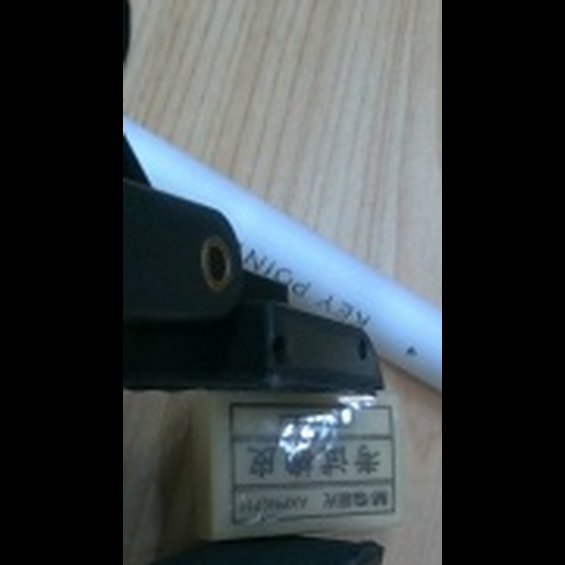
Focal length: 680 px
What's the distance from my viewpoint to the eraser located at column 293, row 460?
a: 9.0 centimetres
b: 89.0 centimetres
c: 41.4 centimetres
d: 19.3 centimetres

a

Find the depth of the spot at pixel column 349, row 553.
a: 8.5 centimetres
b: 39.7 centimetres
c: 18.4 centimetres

a

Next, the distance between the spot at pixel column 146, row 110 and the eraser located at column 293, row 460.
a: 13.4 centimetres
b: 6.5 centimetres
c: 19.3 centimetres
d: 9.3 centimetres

b

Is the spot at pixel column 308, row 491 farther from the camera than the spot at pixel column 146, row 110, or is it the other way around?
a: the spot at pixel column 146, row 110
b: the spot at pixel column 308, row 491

a

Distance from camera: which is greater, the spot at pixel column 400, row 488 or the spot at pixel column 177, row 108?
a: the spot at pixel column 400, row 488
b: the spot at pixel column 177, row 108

b

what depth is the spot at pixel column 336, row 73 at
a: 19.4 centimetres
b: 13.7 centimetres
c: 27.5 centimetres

b

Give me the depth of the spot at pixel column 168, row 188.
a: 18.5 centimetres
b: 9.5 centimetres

b

